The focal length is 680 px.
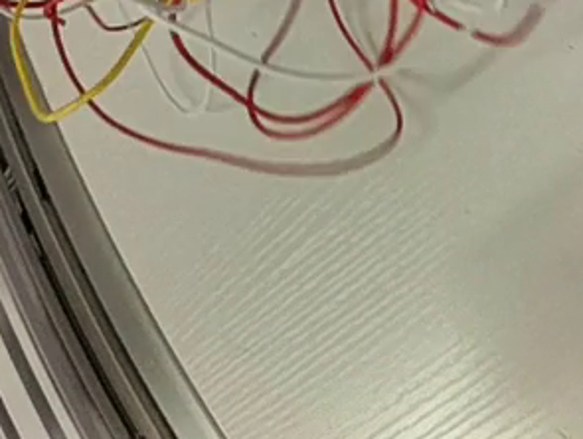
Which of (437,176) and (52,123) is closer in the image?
(437,176)

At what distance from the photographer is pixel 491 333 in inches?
8.57

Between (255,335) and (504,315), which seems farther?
(255,335)

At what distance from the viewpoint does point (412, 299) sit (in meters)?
0.231

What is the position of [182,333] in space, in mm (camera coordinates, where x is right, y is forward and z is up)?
(-45, 273, -46)

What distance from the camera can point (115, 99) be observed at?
0.297 metres

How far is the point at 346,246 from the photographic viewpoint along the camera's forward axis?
0.243 m

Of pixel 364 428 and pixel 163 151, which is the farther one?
pixel 163 151

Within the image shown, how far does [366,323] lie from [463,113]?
8.1cm

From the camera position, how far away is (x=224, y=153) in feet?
0.881

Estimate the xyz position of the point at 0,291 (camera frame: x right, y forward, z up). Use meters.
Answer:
(-0.141, 0.310, -0.037)

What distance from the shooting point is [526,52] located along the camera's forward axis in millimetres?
216

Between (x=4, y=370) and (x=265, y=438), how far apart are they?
0.447ft

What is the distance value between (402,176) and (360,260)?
0.108ft

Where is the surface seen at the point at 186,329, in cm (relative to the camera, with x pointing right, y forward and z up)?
(-4.3, 27.2, -4.4)

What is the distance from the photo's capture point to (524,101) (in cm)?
21.6

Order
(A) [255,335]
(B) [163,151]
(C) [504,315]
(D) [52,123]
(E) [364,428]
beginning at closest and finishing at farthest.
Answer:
(C) [504,315]
(E) [364,428]
(A) [255,335]
(B) [163,151]
(D) [52,123]

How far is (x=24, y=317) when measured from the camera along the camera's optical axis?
303 mm

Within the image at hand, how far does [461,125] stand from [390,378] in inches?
3.61

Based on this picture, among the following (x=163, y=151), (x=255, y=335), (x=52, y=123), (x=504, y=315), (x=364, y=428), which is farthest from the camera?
(x=52, y=123)

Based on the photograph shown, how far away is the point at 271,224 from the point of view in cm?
25.7

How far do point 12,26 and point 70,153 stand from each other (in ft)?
0.280

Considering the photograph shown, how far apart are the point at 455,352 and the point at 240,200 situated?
3.94 inches
